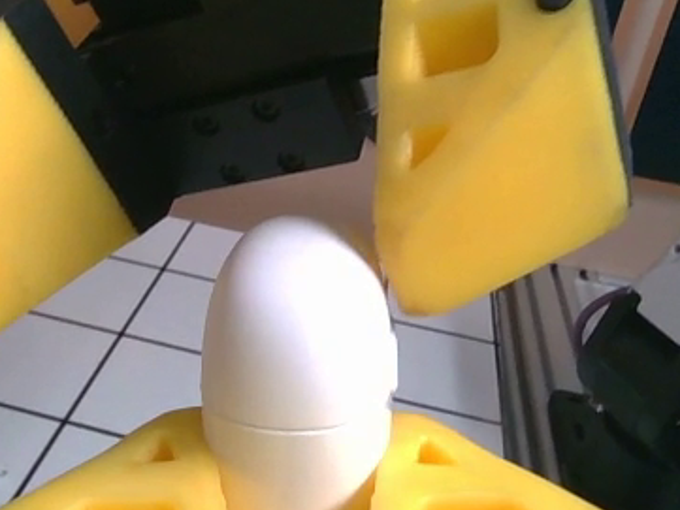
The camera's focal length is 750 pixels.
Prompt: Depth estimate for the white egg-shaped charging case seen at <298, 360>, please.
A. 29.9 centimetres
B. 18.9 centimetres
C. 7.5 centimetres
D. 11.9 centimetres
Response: C.

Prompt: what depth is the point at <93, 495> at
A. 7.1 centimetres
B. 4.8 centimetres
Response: A.

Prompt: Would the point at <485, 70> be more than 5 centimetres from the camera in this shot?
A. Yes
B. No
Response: A.

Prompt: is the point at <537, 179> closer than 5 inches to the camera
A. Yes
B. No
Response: A.

